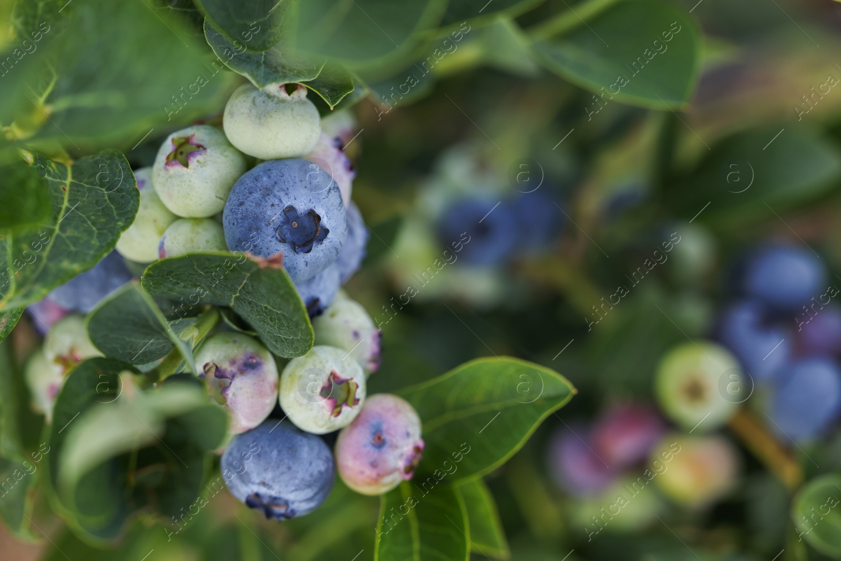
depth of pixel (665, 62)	14.8 centimeters
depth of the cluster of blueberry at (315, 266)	10.8 centimeters
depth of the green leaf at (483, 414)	12.4 centimeters
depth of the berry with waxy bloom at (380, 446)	11.4 centimeters
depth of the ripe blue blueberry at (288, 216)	10.5 centimeters
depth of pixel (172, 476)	11.3 centimeters
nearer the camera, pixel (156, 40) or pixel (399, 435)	pixel (156, 40)
